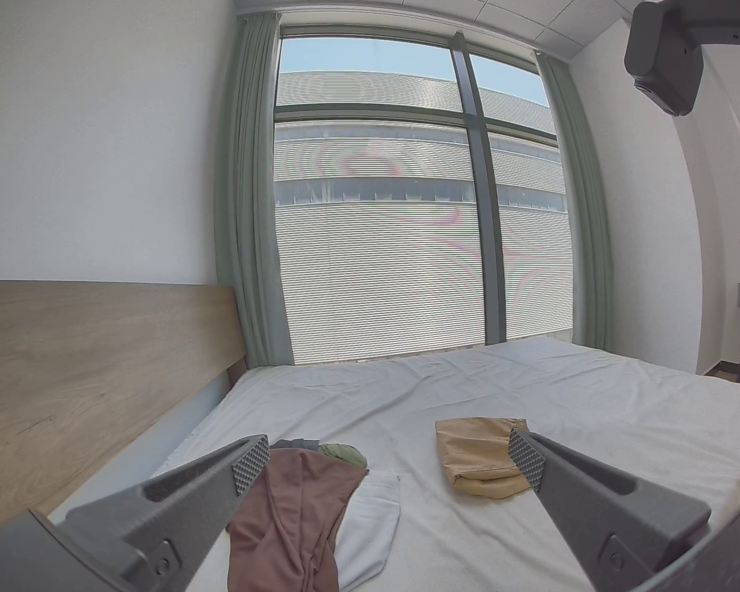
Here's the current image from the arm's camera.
Range to the spot at (x=183, y=160), in meters? Number only.
0.9
Range to the spot at (x=592, y=336), in meters? Number only.
1.6
Range to the spot at (x=540, y=179), in meters? Number only.
1.7
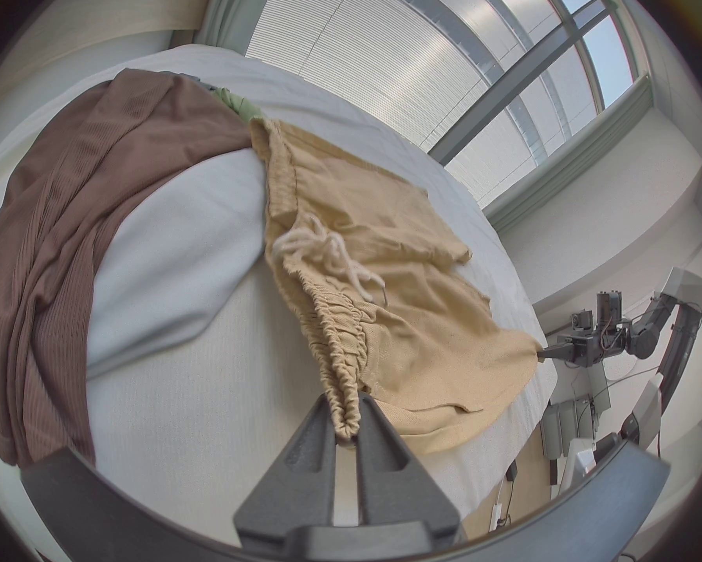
Range to the spot at (x=360, y=241), in meters? Number only.
0.2
Range to the spot at (x=185, y=309), in meters? Number only.
0.1
Range to the spot at (x=487, y=131), in meters? Number only.
1.1
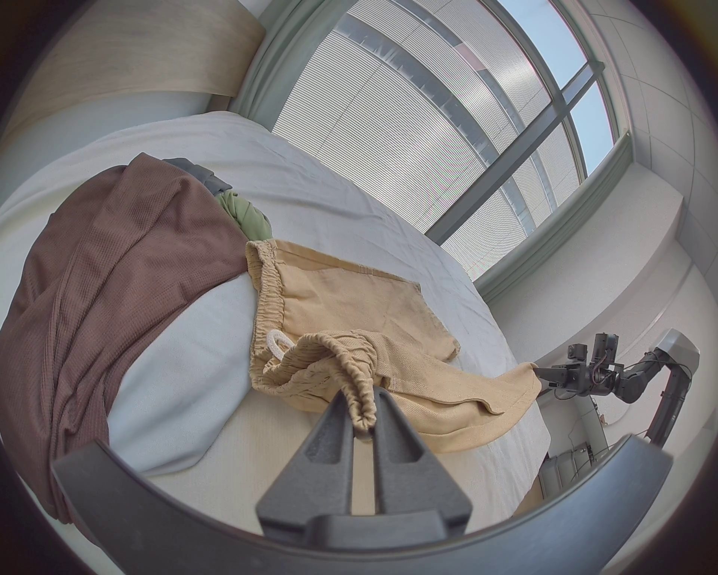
Range to the spot at (x=470, y=167), in meters? Number only.
1.1
Range to the spot at (x=336, y=284), in meters? Number only.
0.3
Range to the spot at (x=499, y=178), in meters? Number only.
1.1
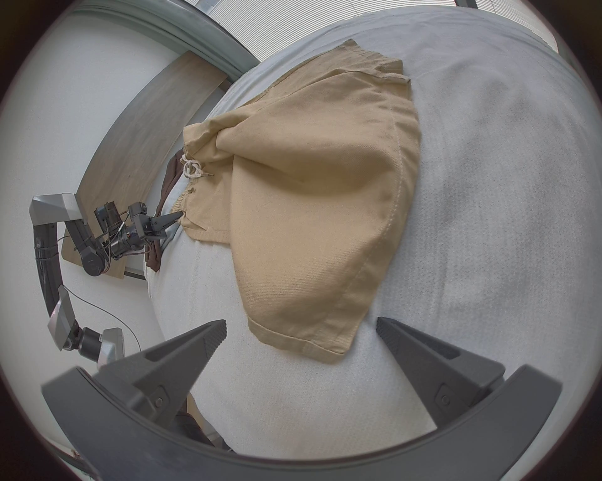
Range to the spot at (x=266, y=223), in meters? Number only.
0.1
